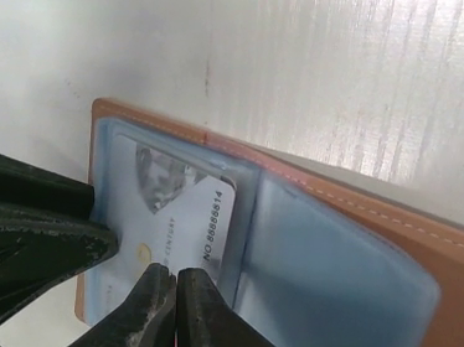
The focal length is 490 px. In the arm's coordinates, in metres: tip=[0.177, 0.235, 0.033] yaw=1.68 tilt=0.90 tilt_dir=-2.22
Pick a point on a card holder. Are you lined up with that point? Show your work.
Card holder: pixel (335, 268)
Spot straight below the gripper: (217, 260)
Error right in the picture ≈ 0.039 m
Error up in the picture ≈ 0.008 m
Picture right, in the arm's axes = (cos(yaw), sin(yaw)) = (cos(1.68), sin(1.68)) = (-0.109, 0.994)
Picture up, in the arm's axes = (-sin(yaw), cos(yaw)) = (-0.994, -0.109)
Move = error right · picture right + error up · picture up = 0.039 · (-0.109, 0.994) + 0.008 · (-0.994, -0.109) = (-0.012, 0.038) m
Goal = tip + move = (0.177, 0.235) + (-0.012, 0.038) = (0.165, 0.273) m
Distance to move = √((-0.012)² + 0.038²) = 0.040 m
Lined up (within 0.02 m)? 0.040 ≥ 0.02, so no
